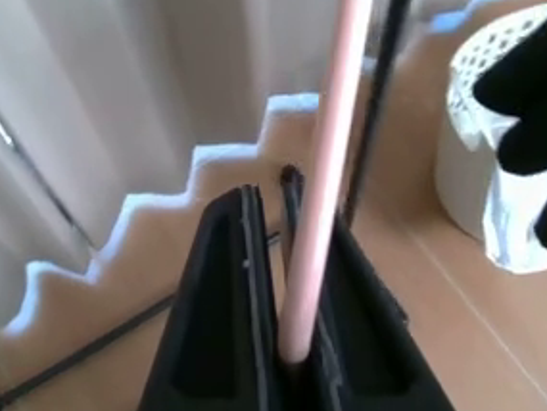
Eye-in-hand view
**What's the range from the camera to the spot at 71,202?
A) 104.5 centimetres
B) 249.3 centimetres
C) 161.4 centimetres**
A) 104.5 centimetres

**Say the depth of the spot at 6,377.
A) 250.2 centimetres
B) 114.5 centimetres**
B) 114.5 centimetres

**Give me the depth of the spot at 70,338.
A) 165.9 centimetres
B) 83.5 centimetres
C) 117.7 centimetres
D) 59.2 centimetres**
C) 117.7 centimetres

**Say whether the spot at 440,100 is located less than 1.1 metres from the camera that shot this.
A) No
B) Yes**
A) No

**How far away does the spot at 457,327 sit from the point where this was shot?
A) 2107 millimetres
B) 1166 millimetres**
B) 1166 millimetres

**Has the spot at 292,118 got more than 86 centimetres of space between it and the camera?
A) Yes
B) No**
A) Yes

